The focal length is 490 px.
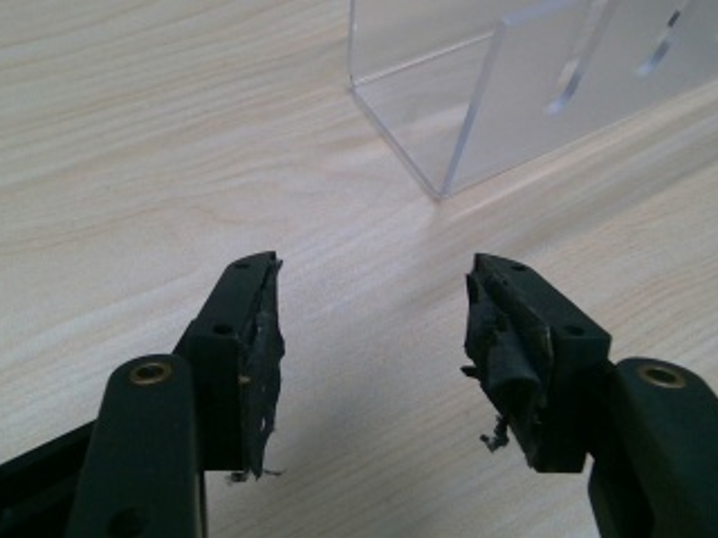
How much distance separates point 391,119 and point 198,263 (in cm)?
9.7

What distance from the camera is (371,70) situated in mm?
209

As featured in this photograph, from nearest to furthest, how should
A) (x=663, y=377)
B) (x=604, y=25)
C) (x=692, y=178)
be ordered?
(x=663, y=377)
(x=604, y=25)
(x=692, y=178)

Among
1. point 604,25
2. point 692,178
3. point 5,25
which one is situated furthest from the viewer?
point 5,25

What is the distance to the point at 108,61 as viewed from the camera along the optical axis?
0.21 metres

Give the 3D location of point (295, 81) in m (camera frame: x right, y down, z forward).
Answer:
(-0.028, -0.081, 0.209)

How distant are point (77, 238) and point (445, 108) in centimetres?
15.1

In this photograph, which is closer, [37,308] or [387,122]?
[37,308]

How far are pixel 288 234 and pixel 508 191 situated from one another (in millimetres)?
84

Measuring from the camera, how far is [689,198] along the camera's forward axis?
0.19m

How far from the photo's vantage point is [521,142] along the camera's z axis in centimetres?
17.5

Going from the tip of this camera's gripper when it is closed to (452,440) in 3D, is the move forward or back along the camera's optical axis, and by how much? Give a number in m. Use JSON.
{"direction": "forward", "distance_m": 0.027}

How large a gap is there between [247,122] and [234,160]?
0.80 inches

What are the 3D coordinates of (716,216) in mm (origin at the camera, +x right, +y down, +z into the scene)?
(133, -20, 187)

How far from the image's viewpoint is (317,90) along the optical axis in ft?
0.68

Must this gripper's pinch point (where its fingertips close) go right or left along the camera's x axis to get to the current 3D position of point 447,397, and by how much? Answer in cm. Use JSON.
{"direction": "right", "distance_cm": 2.3}

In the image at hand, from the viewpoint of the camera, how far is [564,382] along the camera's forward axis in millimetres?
74

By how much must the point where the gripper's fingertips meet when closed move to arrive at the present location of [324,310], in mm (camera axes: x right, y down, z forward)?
(-15, 6, 44)

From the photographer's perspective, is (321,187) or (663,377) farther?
(321,187)

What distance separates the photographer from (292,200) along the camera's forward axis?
0.18 m

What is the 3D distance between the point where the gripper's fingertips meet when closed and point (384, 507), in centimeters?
6.0

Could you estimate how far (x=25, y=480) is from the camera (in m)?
0.06

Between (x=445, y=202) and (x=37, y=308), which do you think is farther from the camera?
(x=445, y=202)

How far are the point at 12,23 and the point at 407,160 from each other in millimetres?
195

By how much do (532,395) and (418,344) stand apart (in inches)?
3.08

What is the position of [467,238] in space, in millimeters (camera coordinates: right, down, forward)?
(38, -11, 175)

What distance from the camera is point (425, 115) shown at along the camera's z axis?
20.3 centimetres
